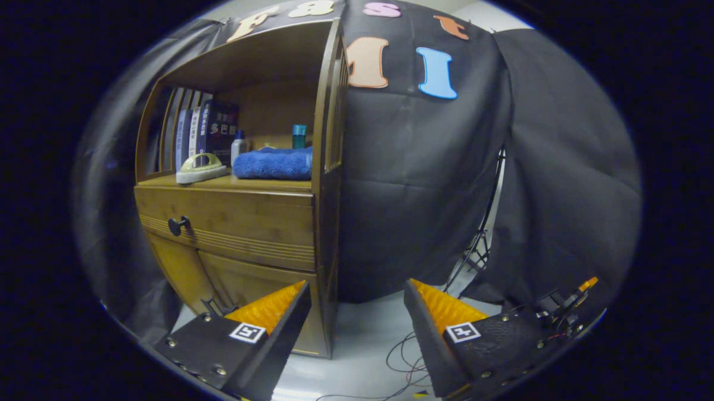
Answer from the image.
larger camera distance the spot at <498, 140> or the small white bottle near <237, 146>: the spot at <498, 140>
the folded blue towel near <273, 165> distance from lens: 30.6 cm
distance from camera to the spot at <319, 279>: 30.8 cm
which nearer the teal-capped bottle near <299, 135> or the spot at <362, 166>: the teal-capped bottle near <299, 135>
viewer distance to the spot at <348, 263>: 79.7 cm
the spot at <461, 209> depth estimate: 76.9 cm
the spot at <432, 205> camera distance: 74.6 cm
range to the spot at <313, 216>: 27.4 cm
